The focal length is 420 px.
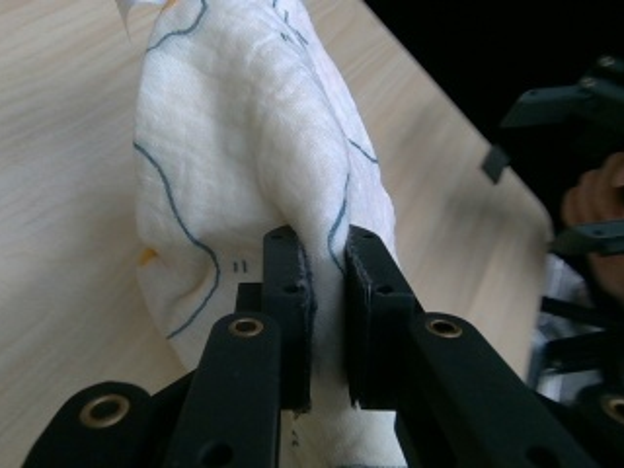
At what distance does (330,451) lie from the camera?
82 millimetres

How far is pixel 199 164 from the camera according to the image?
0.093 metres

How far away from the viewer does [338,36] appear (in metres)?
0.338

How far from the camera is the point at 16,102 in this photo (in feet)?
0.557

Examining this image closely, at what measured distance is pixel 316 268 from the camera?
85 mm

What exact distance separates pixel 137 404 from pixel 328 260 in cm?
4.3

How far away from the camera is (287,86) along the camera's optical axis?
89 mm

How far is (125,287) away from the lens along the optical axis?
16.8 cm

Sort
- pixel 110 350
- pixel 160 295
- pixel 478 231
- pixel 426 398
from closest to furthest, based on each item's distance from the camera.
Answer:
pixel 426 398 < pixel 160 295 < pixel 110 350 < pixel 478 231

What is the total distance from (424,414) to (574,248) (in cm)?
20.1

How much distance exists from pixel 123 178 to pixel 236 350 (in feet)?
0.489

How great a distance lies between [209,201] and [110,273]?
0.096 m

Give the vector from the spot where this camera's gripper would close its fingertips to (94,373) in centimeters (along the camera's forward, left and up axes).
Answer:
(3.6, 8.1, -4.4)

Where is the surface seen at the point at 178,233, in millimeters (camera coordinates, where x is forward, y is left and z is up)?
(96, 31, 0)

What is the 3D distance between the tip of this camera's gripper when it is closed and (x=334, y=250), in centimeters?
2.9

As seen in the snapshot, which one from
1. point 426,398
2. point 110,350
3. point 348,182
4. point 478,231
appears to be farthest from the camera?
point 478,231

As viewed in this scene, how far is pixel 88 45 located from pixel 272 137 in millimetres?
170

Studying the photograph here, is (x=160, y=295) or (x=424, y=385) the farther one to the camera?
(x=160, y=295)

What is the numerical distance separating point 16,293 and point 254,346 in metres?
0.127

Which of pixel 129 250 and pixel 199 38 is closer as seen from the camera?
pixel 199 38

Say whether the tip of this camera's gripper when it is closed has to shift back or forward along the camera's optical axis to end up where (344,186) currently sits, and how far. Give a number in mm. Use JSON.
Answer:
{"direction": "back", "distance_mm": 26}

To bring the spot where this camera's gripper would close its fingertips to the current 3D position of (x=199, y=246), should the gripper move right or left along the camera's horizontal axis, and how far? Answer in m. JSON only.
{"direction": "left", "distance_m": 0.028}

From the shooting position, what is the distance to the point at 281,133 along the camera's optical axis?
86 millimetres

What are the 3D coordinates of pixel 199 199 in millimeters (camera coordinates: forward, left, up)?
(94, 25, 8)

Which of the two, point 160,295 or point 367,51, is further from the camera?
point 367,51

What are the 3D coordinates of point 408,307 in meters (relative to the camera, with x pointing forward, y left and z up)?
(0.074, -0.016, -0.013)

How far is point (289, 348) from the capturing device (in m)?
0.077
